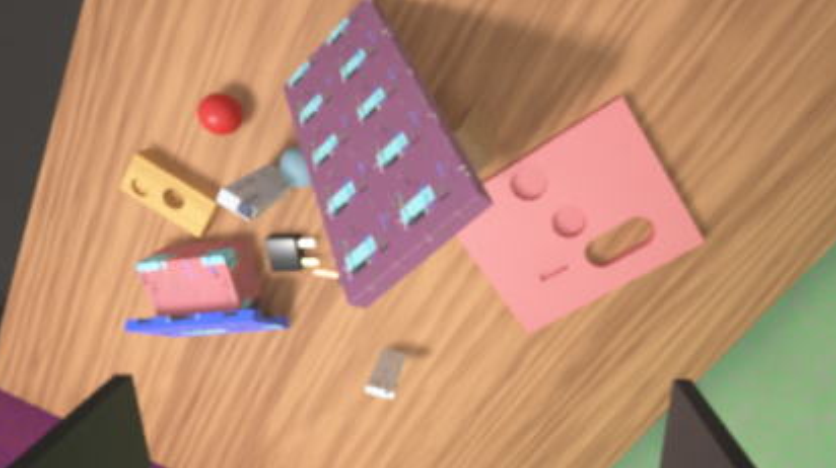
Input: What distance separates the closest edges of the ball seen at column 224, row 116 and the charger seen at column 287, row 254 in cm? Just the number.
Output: 11
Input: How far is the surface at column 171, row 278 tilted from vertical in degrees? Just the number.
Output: 90
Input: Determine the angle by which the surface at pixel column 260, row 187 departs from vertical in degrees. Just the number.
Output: 0
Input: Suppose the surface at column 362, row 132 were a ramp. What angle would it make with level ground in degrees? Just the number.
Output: 49
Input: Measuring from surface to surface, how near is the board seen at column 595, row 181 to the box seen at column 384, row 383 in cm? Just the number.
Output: 14
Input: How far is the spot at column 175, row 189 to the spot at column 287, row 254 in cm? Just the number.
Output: 13
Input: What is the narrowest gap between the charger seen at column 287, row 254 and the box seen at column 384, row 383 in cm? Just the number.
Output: 13
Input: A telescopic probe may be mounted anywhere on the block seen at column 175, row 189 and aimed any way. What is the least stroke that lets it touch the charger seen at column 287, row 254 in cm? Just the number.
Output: 6
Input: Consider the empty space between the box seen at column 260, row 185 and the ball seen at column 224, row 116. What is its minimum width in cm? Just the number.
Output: 4
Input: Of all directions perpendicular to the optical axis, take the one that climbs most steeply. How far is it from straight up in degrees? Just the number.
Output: 65
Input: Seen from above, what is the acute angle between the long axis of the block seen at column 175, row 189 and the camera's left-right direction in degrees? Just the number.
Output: 32
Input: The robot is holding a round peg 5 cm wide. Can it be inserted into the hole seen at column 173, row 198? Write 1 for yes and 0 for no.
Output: 0
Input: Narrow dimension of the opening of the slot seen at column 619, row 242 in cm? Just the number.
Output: 3
